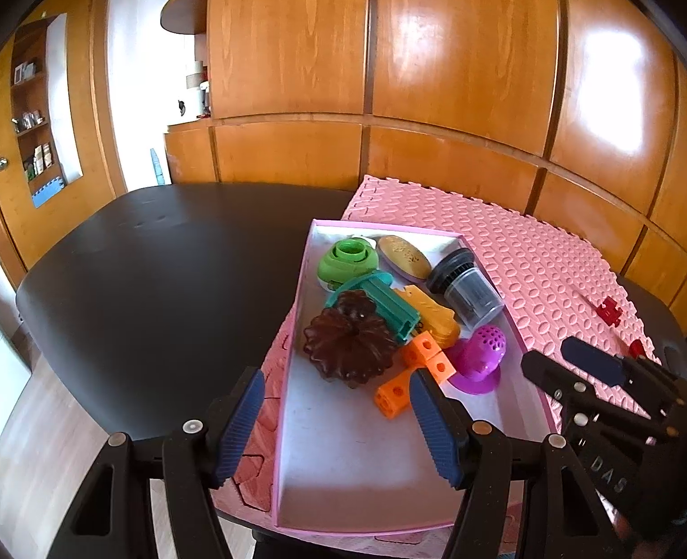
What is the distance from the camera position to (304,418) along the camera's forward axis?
0.558 feet

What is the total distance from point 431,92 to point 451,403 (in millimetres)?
550

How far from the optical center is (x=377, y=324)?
0.638 feet

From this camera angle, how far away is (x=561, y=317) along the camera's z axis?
27.3 cm

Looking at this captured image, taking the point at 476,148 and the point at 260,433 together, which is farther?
the point at 476,148

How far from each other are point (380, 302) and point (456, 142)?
0.446 m

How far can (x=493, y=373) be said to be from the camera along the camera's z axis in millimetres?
204

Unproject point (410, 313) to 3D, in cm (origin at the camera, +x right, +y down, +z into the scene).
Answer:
(5.2, 2.6, 21.0)

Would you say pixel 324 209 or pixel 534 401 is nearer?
pixel 534 401

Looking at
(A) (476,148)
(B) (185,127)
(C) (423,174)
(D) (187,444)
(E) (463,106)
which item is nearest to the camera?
(D) (187,444)

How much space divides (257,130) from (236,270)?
412 millimetres

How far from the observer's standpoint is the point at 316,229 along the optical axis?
31.9cm

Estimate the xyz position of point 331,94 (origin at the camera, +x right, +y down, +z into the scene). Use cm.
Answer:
(-2.3, -38.4, 48.0)

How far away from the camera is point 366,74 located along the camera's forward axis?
1.435ft

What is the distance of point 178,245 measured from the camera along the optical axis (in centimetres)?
39.7

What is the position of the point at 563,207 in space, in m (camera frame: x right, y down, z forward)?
(0.504, -0.175, 0.472)

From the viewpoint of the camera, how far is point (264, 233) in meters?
0.413

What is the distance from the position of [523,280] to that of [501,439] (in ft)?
1.092

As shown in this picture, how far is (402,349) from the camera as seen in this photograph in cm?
20.4

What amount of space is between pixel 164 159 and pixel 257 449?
905 mm

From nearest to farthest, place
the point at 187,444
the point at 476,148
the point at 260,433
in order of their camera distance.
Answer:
the point at 187,444 < the point at 260,433 < the point at 476,148

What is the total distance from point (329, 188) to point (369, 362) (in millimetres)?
482

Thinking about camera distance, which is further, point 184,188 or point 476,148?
point 184,188
